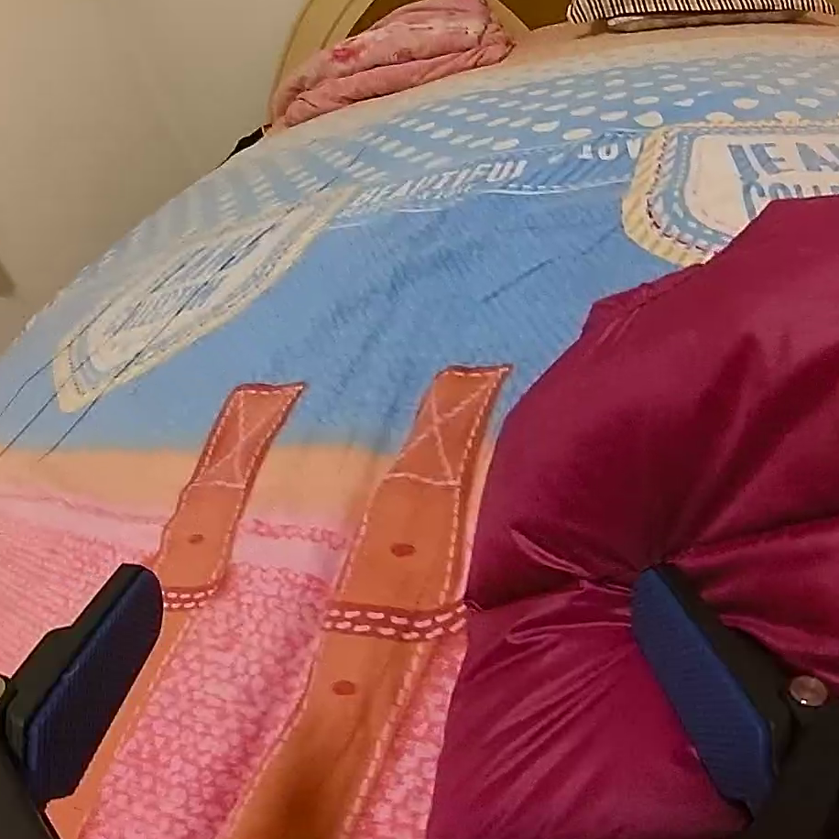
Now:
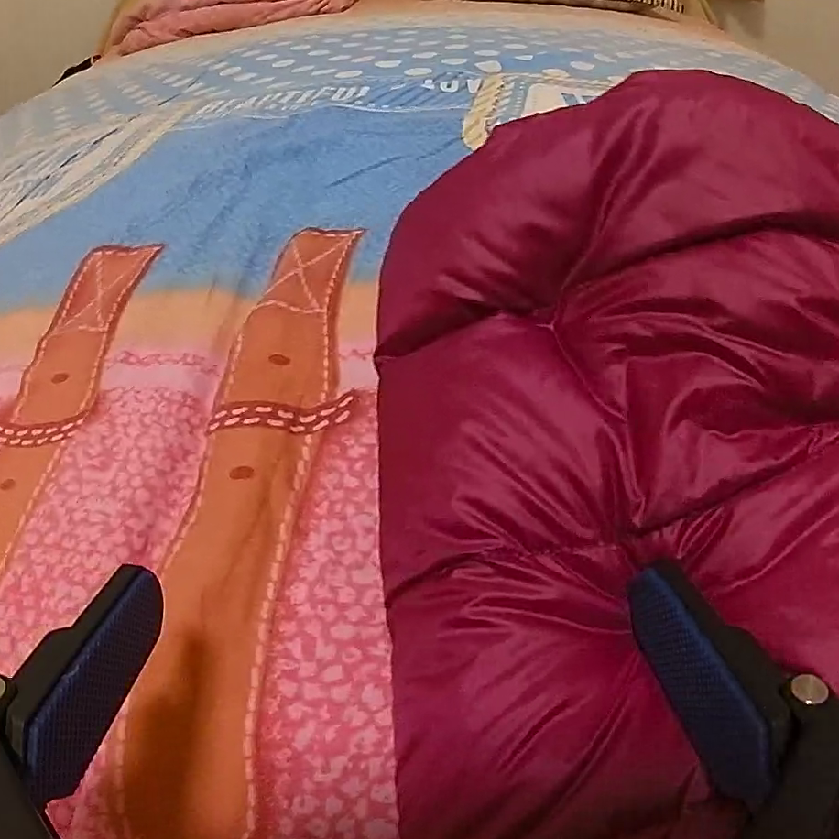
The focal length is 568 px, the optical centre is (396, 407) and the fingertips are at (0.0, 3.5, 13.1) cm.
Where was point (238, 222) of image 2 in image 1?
[382, 355]
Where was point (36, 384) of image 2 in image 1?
[174, 542]
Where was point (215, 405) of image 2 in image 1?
[334, 595]
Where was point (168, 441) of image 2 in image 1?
[288, 628]
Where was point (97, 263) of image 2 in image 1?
[240, 404]
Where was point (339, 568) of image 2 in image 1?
[424, 798]
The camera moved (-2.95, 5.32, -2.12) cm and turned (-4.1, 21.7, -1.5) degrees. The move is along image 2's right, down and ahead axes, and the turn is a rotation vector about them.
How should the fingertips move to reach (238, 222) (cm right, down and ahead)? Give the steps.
In image 1: (382, 355)
Lens distortion: too large to triangulate
Estimated depth: about 29.6 cm
Right of the camera: about -8.8 cm
Down from the camera: about -10.4 cm
From the fingertips = (right, down, depth) - fingertips = (-8.8, -10.4, 29.6) - (0.0, 3.5, 13.1) = (-8.8, -13.9, 16.5) cm
Between the fingers? no
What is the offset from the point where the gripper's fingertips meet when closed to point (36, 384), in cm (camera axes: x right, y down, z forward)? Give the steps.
In image 1: (174, 542)
Lens distortion: too large to triangulate
Estimated depth: about 21.4 cm
Right of the camera: about -15.9 cm
Down from the camera: about -1.0 cm
From the fingertips = (right, down, depth) - fingertips = (-15.9, -1.0, 21.4) - (0.0, 3.5, 13.1) = (-15.9, -4.5, 8.3) cm
Between the fingers? no
